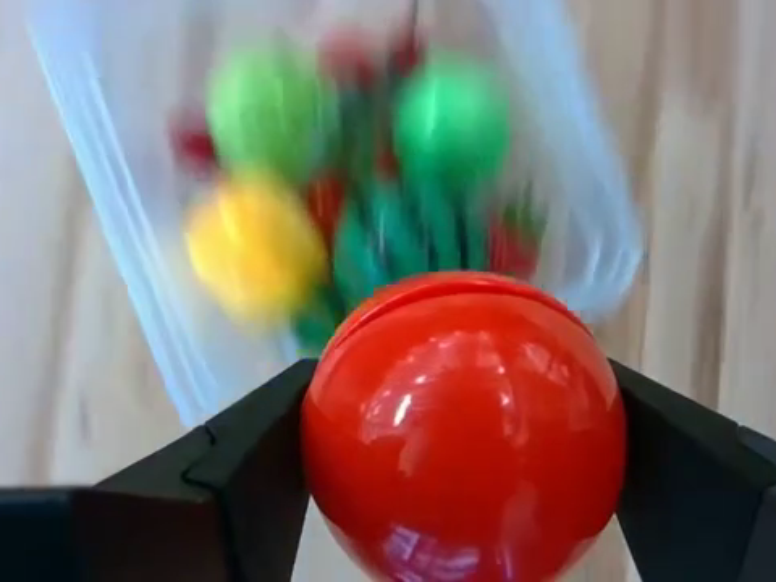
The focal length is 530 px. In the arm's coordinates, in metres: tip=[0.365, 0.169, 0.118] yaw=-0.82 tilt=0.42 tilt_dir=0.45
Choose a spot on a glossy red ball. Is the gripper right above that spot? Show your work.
Glossy red ball: pixel (459, 424)
Going straight down, the gripper lands at: (465, 387)
Offset right in the image: about -0.009 m
Offset up in the image: about 0.000 m
Image right, in the arm's axes = (cos(yaw), sin(yaw)) = (cos(-0.82), sin(-0.82)) = (0.682, -0.731)
Image up, in the arm's axes = (-sin(yaw), cos(yaw)) = (0.731, 0.682)
Move = offset right * image right + offset up * image up = -0.009 * (0.682, -0.731) + 0.000 * (0.731, 0.682) = (-0.006, 0.007) m
Target = tip + move = (0.365, 0.169) + (-0.006, 0.007) = (0.359, 0.176) m
Distance to move = sqrt((-0.006)^2 + 0.007^2) = 0.009 m
Lined up (within 0.02 m)? 0.009 < 0.02, so yes
